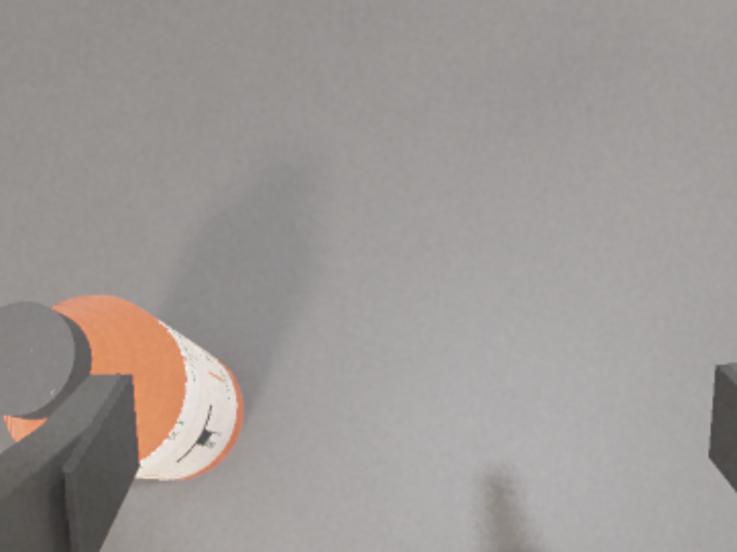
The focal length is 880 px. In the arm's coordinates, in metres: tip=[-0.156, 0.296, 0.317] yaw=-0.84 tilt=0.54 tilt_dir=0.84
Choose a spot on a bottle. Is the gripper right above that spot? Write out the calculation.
Bottle: pixel (115, 337)
Where the gripper would land: (423, 465)
Error right in the picture ≈ -0.090 m
Error up in the picture ≈ 0.033 m
Picture right, in the arm's axes = (cos(yaw), sin(yaw)) = (cos(-0.84), sin(-0.84)) = (0.667, -0.745)
Picture up, in the arm's axes = (-sin(yaw), cos(yaw)) = (0.745, 0.667)
Move = error right × picture right + error up × picture up = -0.090 × (0.667, -0.745) + 0.033 × (0.745, 0.667) = (-0.035, 0.089) m
Target = tip + move = (-0.156, 0.296) + (-0.035, 0.089) = (-0.191, 0.385) m
Length of the move = √((-0.035)² + 0.089²) = 0.096 m
Lined up (within 0.02 m)? 0.096 ≥ 0.02, so no
